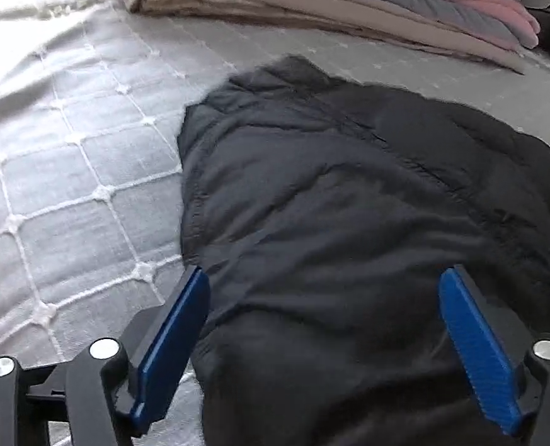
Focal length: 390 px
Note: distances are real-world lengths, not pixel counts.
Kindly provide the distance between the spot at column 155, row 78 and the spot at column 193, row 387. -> Estimated: 33.3 centimeters.
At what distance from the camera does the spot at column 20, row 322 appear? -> It's about 20.8 centimeters away.
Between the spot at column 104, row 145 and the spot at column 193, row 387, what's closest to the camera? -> The spot at column 193, row 387, it seems.
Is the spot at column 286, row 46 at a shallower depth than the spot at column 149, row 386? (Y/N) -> N
